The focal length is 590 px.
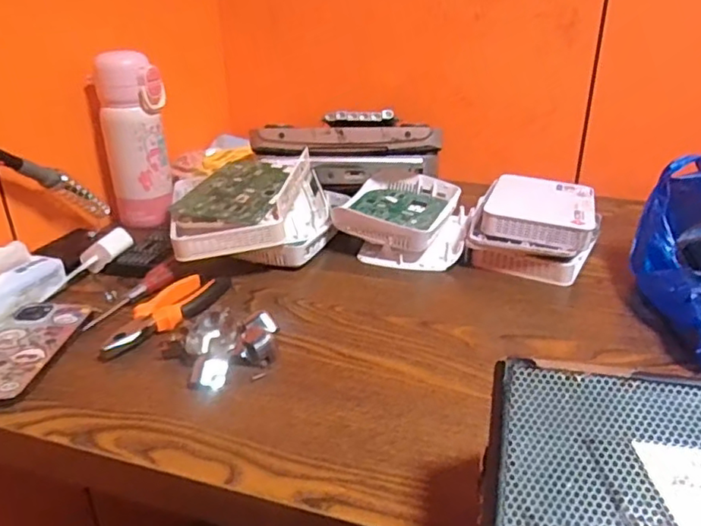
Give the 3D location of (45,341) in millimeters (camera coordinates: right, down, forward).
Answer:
(-269, 70, 536)

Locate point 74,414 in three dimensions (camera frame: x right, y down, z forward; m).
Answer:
(-0.211, 0.116, 0.464)

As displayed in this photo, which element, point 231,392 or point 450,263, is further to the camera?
point 450,263

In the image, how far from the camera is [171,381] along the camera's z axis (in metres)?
0.50

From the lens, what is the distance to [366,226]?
682mm

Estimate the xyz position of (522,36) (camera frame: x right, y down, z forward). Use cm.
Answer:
(23.9, -31.5, 81.1)

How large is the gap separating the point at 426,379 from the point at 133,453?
232mm

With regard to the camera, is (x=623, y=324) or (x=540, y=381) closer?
(x=540, y=381)

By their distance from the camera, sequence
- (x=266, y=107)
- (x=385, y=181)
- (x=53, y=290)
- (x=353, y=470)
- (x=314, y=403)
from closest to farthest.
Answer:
(x=353, y=470) → (x=314, y=403) → (x=53, y=290) → (x=385, y=181) → (x=266, y=107)

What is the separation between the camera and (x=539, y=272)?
0.65m

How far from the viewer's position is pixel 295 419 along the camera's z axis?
45.4cm

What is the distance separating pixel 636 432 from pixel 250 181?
530 millimetres

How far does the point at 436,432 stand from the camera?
1.453 ft

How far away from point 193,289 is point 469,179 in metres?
0.51

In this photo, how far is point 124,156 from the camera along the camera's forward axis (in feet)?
2.42

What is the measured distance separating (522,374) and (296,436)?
0.626 feet

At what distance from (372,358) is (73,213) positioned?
16.97 inches

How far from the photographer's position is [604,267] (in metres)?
0.67

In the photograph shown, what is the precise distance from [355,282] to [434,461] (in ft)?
0.87

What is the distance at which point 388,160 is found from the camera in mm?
783

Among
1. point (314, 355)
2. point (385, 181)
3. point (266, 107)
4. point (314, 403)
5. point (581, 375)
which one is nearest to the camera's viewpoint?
point (581, 375)

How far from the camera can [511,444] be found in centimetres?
29.7
